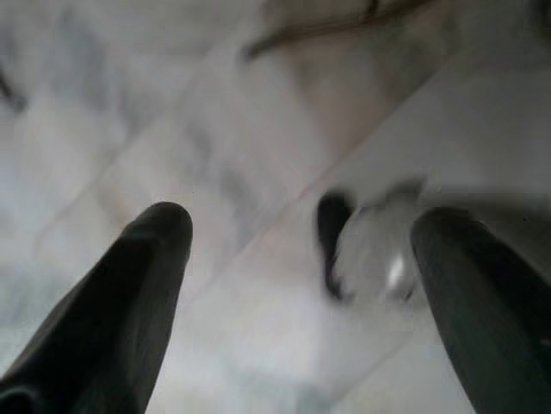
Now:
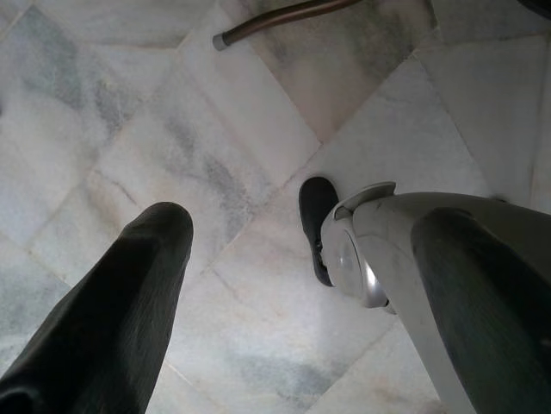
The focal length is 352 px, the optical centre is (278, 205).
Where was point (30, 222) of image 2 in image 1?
[41, 217]
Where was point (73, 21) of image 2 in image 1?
[105, 26]
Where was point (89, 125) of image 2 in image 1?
[111, 126]
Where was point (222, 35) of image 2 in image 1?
[248, 48]
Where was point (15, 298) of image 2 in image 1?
[17, 294]
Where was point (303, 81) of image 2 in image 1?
[324, 97]
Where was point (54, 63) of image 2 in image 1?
[83, 64]
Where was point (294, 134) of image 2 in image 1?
[311, 148]
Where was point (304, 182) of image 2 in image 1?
[319, 195]
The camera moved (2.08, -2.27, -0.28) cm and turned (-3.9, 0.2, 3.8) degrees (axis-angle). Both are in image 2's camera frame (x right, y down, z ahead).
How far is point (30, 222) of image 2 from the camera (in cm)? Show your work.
Same point in image 1: (41, 217)
Lens distortion: small
Corrected for the turn = (41, 217) rotated by (3.9, -0.2, -3.8) degrees = (40, 209)
Disparity in y = 209 − 222 = -13 px
Pixels from centre = 209 − 205 = 4 px
Depth = (focal length × move down − pixels from centre × move ahead) ÷ disparity = (352 × (-2.27) − 4 × (-0.28)) ÷ (-13) = (-799.04 − (-1.12)) ÷ (-13) = -797.92 ÷ (-13) = 61.4 cm
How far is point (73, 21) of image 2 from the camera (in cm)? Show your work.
Same point in image 1: (105, 26)
Lens distortion: small
Corrected for the turn = (105, 26) rotated by (3.9, -0.2, -3.8) degrees = (84, 7)
Disparity in y = 7 − 21 = -14 px
Pixels from centre = 7 − 205 = -198 px
Depth = (focal length × move down − pixels from centre × move ahead) ÷ disparity = (352 × (-2.27) − (-198) × (-0.28)) ÷ (-14) = (-799.04 − 55.44) ÷ (-14) = -854.48 ÷ (-14) = 61.0 cm
